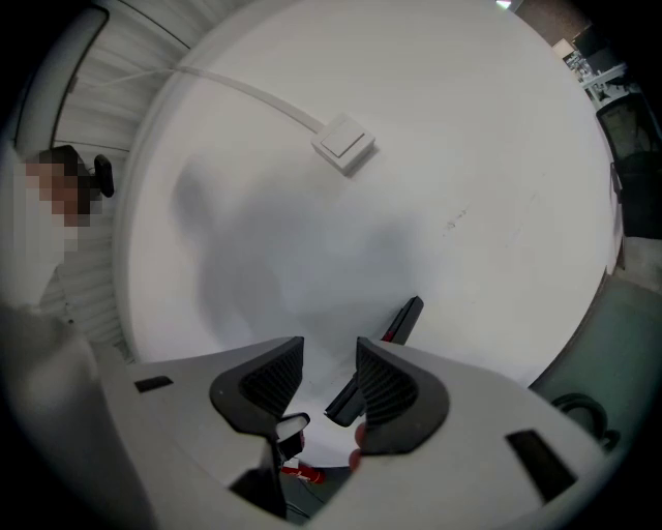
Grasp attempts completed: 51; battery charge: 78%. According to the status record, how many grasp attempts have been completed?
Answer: The record states that 51 grasp attempts have been completed.
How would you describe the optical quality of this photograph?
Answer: The photograph shows strong wide-angle distortion, with the corners falling into black.
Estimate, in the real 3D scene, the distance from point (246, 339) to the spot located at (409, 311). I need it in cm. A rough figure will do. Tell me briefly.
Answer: Roughly 46 cm in a straight line.
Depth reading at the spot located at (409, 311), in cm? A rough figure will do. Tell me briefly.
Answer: It's about 27 cm away.
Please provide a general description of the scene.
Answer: A gripper with black, ridged jaws is positioned over a white surface, on which there is a white switch with a white cable and a dark elongated object. A blurred-out area is visible at the left, and a dark chair can be seen at the right.
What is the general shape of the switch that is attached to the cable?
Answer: The switch has a boxy, roughly square shape.
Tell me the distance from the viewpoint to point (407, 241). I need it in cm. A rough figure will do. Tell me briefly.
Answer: Estimated at 29 cm.
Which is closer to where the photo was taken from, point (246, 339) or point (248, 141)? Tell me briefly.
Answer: Point (248, 141).
